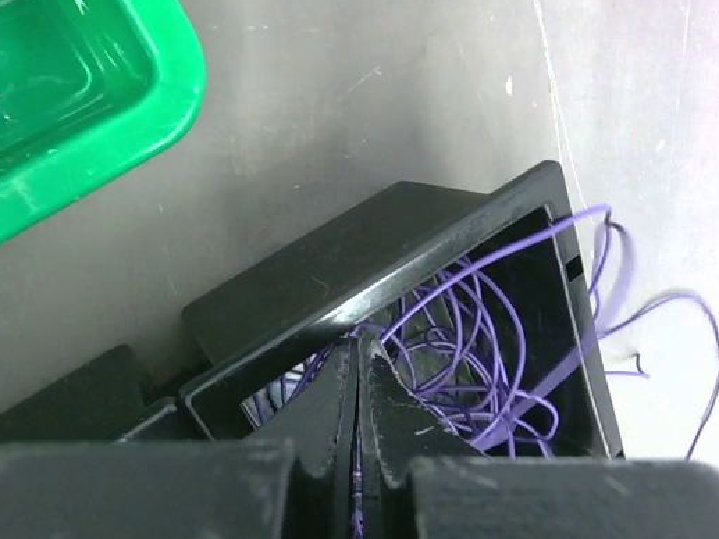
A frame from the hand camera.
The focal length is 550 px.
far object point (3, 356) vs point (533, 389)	point (533, 389)
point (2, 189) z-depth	4 inches
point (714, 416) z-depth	15 inches
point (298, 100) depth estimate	8 inches
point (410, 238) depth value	6 inches
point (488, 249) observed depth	7 inches
